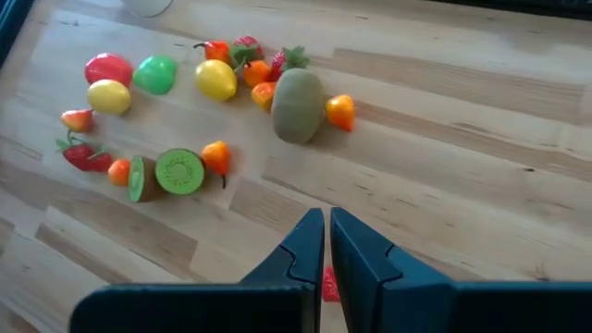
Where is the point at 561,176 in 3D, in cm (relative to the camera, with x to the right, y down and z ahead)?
(21.3, 0.8, 24.3)

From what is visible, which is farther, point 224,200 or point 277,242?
point 224,200

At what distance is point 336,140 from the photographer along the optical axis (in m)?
0.301

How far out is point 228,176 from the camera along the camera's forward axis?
326 millimetres

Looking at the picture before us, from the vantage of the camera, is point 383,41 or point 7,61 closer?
point 383,41

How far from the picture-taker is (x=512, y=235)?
0.801 ft

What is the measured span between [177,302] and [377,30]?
1.094ft

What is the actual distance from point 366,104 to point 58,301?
425 mm

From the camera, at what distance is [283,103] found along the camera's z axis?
0.277 m

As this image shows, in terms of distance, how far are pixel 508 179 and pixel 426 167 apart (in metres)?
0.066

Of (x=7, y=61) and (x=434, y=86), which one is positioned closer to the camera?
(x=434, y=86)

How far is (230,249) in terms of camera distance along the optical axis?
0.309m

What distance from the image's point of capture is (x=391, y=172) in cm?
28.0

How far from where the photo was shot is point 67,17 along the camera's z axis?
1.484 ft

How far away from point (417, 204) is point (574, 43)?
19.7cm

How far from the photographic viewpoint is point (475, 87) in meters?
0.275

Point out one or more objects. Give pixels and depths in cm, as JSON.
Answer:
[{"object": "yellow lemon", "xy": [215, 79], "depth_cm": 31.4}, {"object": "brown kiwi", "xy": [298, 104], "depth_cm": 27.3}, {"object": "halved kiwi", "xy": [178, 171], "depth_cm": 30.7}]

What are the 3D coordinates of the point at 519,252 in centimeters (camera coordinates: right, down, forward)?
(17.7, 7.0, 24.1)
